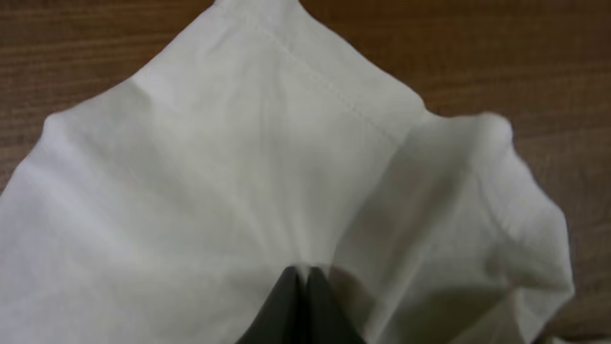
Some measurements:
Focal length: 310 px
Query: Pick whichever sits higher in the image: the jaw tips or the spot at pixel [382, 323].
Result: The jaw tips are higher in the image.
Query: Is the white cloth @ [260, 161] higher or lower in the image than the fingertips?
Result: The white cloth @ [260, 161] is higher in the image.
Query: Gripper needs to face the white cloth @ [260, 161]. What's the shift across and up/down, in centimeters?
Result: Needs 1.6 centimeters to the left and 2.7 centimeters up to point at the white cloth @ [260, 161].
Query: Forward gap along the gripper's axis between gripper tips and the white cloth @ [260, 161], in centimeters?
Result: Around 3.1 centimeters to go.
